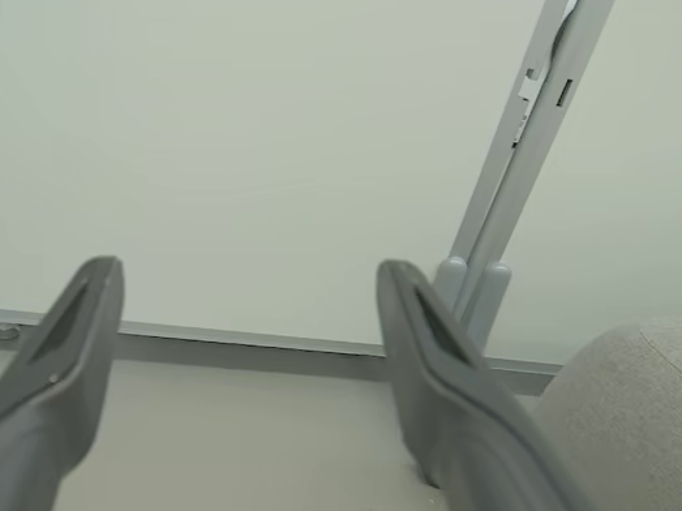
The distance between the camera and the surface at (616, 260) comes out to thirty-eight inches.
Measured point to point, the surface at (616, 260) and the surface at (408, 167) are fourteen inches apart.
The estimated depth of the surface at (308, 84) from the camera is twenty-nine inches.
From where the picture was taken, the surface at (604, 372) is about twenty-five inches away.
The surface at (360, 211) has a depth from the camera of thirty-three inches.
